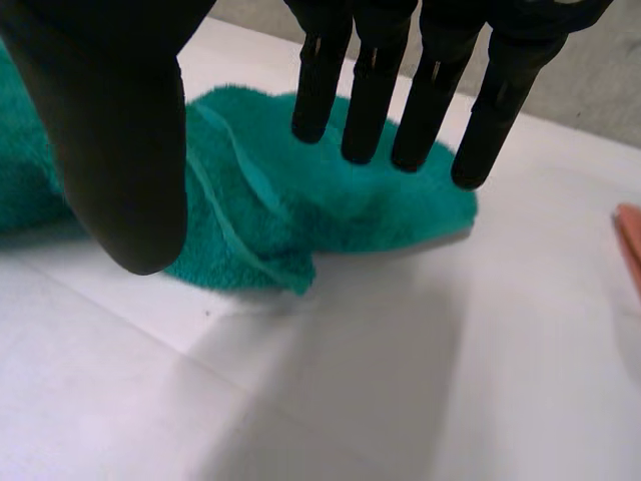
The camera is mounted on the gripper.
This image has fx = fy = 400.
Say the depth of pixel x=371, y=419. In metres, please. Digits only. 0.153
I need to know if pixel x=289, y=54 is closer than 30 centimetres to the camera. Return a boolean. false
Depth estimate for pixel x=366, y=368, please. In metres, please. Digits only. 0.170
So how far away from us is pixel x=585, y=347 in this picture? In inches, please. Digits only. 7.9
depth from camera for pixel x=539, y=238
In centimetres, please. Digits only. 27.5
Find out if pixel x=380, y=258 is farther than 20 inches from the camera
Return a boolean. false
